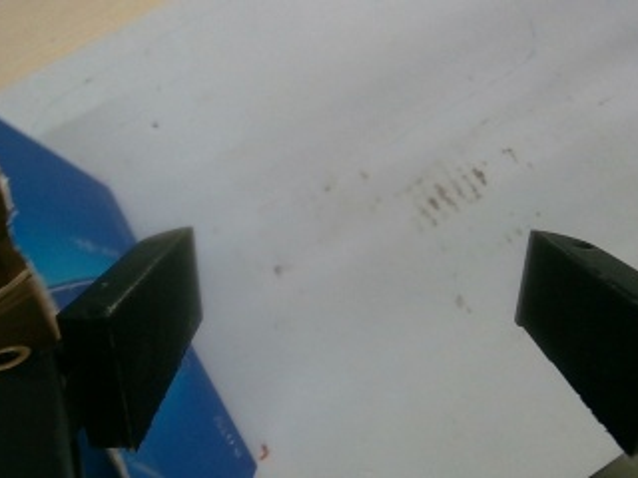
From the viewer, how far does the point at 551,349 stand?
9.2 cm

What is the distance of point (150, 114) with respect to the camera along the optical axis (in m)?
0.354

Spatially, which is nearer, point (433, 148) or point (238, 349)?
point (238, 349)

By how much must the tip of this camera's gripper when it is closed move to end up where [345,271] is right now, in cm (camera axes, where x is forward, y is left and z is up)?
(22.6, -1.2, -1.8)

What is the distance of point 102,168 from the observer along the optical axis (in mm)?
346

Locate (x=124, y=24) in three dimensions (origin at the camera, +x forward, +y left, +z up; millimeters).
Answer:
(365, 165, 182)

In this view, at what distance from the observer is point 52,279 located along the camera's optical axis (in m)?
0.183

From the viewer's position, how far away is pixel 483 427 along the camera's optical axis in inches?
12.90

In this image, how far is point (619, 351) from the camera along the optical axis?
2.90 inches

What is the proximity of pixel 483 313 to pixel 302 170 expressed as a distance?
0.183 meters

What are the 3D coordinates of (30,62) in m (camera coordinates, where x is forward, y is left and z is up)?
(0.361, 0.242, 0.149)

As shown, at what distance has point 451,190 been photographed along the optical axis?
0.352m

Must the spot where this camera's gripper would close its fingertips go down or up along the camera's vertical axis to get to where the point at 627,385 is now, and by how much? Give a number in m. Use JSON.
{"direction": "down", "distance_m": 0.017}

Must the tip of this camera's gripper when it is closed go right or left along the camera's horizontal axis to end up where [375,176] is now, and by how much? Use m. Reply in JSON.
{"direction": "right", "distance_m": 0.037}

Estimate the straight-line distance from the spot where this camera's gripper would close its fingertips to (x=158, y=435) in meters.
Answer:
0.148

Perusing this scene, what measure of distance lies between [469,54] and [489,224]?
147 millimetres

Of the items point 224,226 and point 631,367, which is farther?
point 224,226

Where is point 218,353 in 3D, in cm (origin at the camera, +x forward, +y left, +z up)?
(32.8, 7.6, -8.7)

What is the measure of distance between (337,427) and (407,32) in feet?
1.075

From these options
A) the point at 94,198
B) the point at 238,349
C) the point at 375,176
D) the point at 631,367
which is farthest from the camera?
the point at 375,176

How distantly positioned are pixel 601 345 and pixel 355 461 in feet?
0.935

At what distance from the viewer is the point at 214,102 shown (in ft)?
1.169

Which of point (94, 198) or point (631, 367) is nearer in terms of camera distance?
point (631, 367)

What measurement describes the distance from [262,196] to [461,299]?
0.178 metres

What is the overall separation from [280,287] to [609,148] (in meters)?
0.297

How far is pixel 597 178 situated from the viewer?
0.357 m

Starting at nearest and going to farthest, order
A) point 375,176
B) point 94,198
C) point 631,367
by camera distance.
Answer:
point 631,367
point 94,198
point 375,176
